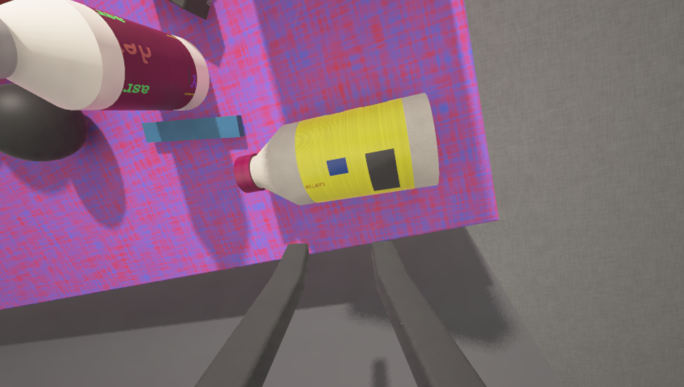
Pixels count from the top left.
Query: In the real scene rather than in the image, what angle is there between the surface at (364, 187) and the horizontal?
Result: 40 degrees
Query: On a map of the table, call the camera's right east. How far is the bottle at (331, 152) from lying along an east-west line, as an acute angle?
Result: 12 degrees
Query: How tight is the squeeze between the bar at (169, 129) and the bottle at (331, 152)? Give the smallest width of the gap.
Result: 2.5 cm
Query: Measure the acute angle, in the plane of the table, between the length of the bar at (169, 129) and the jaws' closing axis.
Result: 2 degrees
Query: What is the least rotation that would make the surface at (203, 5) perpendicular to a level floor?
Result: 0 degrees
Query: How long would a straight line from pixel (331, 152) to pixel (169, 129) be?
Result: 17.1 cm
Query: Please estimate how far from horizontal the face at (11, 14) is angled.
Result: 57 degrees
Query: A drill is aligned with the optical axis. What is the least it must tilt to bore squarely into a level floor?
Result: 20 degrees
